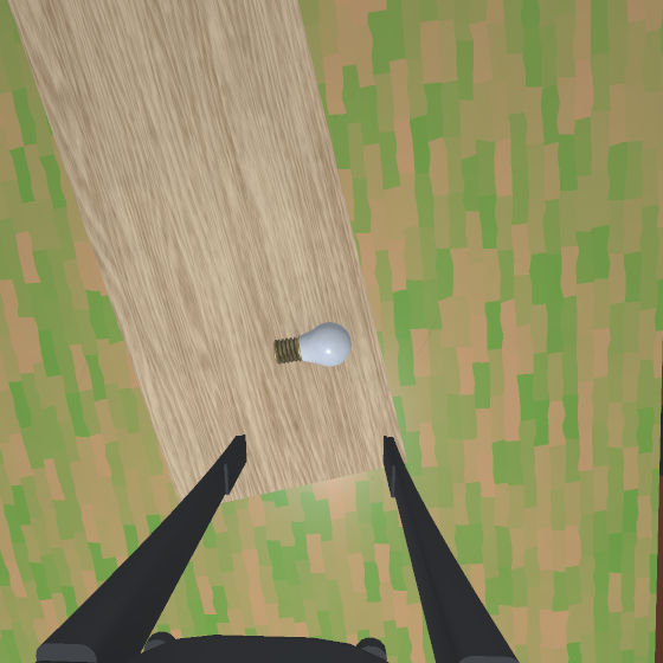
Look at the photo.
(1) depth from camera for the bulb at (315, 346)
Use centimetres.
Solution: 30.9
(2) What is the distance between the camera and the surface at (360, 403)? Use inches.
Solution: 14.1
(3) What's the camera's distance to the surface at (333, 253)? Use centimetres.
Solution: 33.6
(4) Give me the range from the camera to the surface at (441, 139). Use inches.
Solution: 12.5
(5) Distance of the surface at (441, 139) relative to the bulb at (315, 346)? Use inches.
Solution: 9.3
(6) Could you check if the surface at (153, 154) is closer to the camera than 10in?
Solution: No
